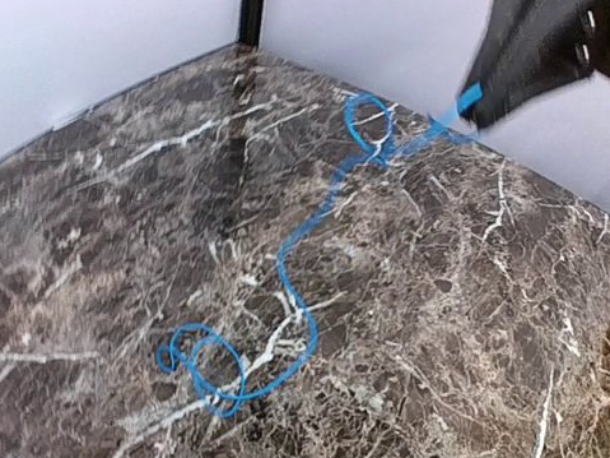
How far off is pixel column 601, row 424 from whoever took this picture? No need to be exact.

Roughly 28 centimetres

How far off is pixel column 423, row 394 from whoever took this picture? No need to be exact.

Roughly 29 centimetres

How far does the camera sit from pixel column 359, row 105? No need to be exact.

Roughly 59 centimetres

From pixel column 423, row 394, how far is pixel column 359, row 105? No need to be exact.

Roughly 41 centimetres

